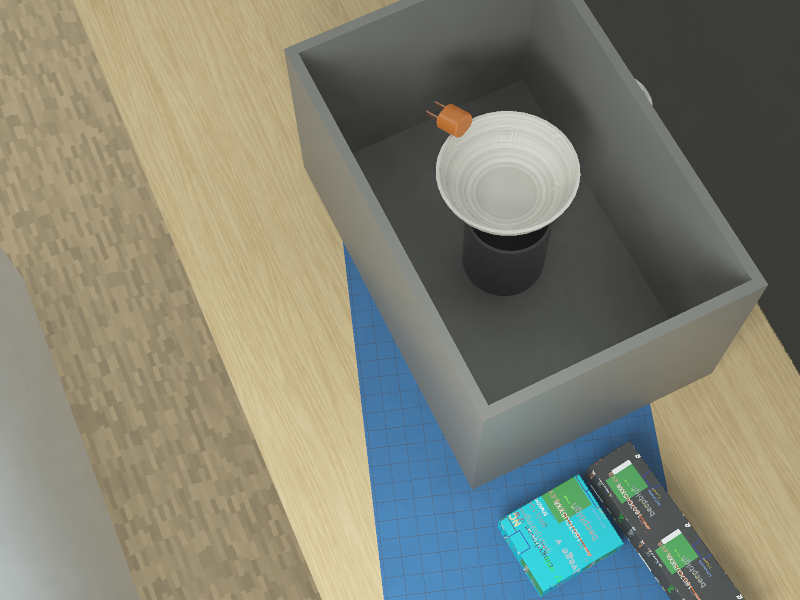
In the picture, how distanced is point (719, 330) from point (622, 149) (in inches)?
7.76

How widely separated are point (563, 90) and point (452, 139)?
5.93 inches

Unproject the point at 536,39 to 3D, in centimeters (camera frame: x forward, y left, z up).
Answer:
(129.9, -13.5, 25.8)

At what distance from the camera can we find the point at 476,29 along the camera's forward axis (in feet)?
4.128

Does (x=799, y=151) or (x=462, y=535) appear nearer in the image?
(x=462, y=535)

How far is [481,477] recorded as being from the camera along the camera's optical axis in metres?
1.199

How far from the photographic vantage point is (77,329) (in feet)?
7.361

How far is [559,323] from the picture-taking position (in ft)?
4.220

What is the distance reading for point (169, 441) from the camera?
7.108 ft

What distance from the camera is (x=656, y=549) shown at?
1166 mm

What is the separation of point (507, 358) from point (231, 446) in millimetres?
985

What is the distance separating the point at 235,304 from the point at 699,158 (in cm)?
90.8

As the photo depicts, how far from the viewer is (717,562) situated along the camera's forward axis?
1.161 m

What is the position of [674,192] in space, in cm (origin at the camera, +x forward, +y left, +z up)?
(113.8, -23.8, 9.3)

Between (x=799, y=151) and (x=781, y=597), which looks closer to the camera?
(x=781, y=597)

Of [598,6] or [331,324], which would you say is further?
[598,6]

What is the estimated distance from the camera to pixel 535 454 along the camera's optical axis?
121.9cm
